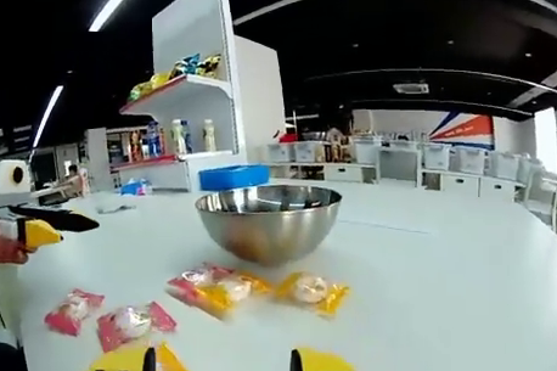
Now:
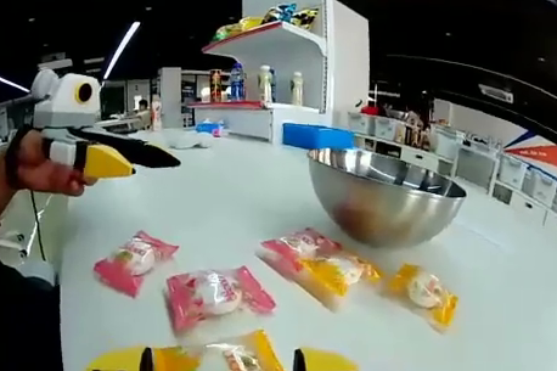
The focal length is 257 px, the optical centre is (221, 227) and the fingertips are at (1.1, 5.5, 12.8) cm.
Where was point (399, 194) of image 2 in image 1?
[274, 218]
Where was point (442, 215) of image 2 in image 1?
[319, 225]
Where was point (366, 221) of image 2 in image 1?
[251, 247]
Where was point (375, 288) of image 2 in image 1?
[266, 297]
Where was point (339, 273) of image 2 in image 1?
[227, 292]
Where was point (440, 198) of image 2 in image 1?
[313, 211]
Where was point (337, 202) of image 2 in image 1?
[224, 237]
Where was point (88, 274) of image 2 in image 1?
[41, 325]
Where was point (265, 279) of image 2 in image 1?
[169, 307]
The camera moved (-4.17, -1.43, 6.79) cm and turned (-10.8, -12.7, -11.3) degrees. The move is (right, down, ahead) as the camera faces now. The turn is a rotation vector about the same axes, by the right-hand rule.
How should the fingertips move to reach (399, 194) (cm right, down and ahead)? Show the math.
Same point in image 1: (274, 218)
Lens distortion: too large to triangulate
Depth ≈ 17.1 cm
Right of the camera ≈ 14.4 cm
Down from the camera ≈ -2.7 cm
Offset = (right, down, depth) − fingertips = (14.4, -2.7, 17.1) − (1.1, 5.5, 12.8) = (13.3, -8.2, 4.3) cm
If I closed now, would that point be between the fingertips? no
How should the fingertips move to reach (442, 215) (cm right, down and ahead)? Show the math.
Same point in image 1: (319, 225)
Lens distortion: too large to triangulate
Depth ≈ 16.8 cm
Right of the camera ≈ 19.9 cm
Down from the camera ≈ -1.0 cm
Offset = (right, down, depth) − fingertips = (19.9, -1.0, 16.8) − (1.1, 5.5, 12.8) = (18.8, -6.5, 4.0) cm
If I closed now, would that point be between the fingertips? no
